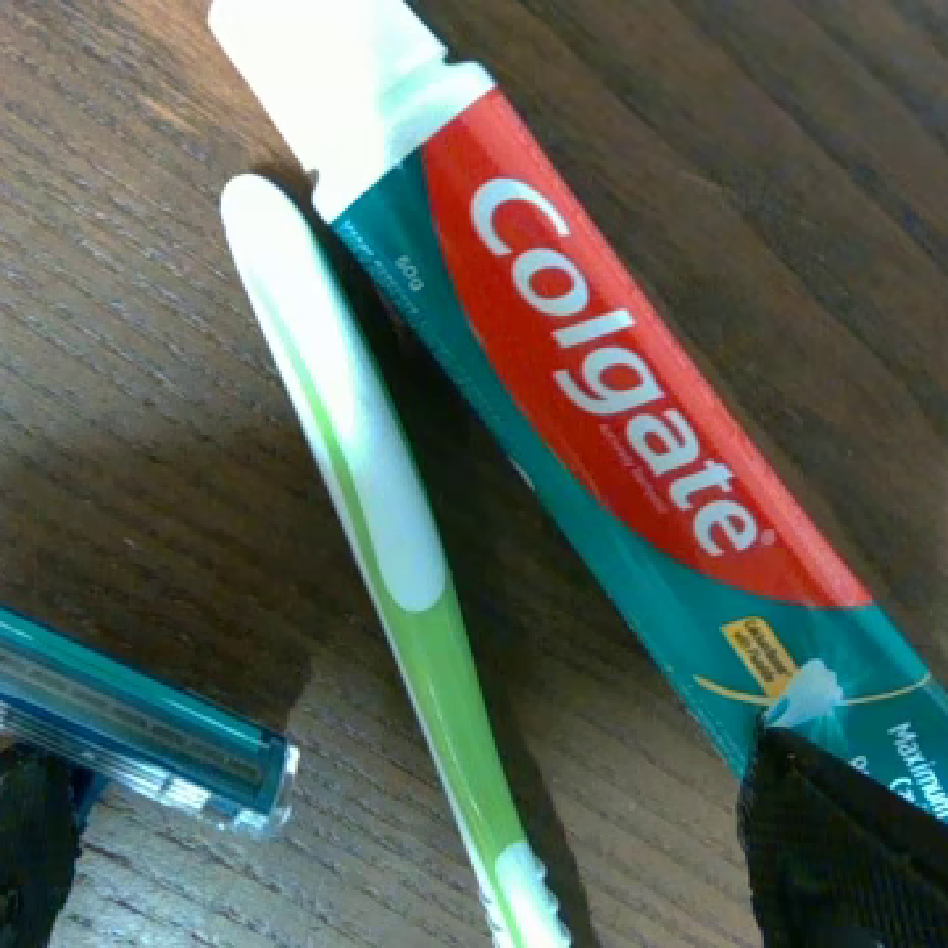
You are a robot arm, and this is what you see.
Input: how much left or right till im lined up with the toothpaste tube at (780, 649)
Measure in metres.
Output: From here, 0.045 metres to the right.
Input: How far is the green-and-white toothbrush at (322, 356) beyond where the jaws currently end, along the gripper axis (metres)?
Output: Close to 0.019 metres.
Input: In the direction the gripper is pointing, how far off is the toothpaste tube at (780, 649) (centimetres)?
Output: About 0.7 centimetres along the axis.
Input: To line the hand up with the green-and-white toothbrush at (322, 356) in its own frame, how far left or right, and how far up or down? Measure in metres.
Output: It's 0.007 metres to the left and 0.043 metres up.
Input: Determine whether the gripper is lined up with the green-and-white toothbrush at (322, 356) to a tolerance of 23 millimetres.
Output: nope
